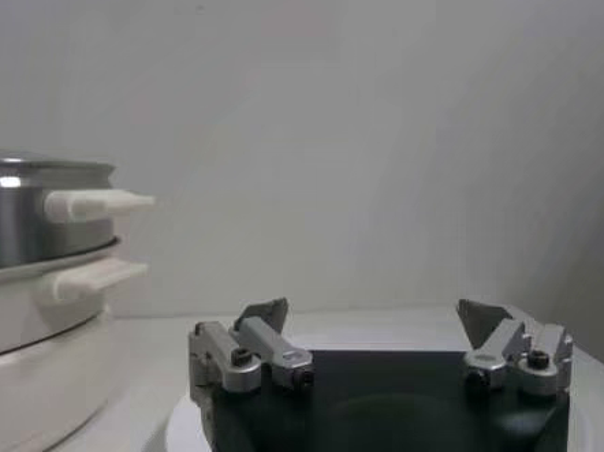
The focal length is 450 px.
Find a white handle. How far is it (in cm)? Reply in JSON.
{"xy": [73, 206], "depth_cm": 32.2}
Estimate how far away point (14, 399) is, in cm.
30.7
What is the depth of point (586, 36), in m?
0.737
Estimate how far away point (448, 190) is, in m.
0.728
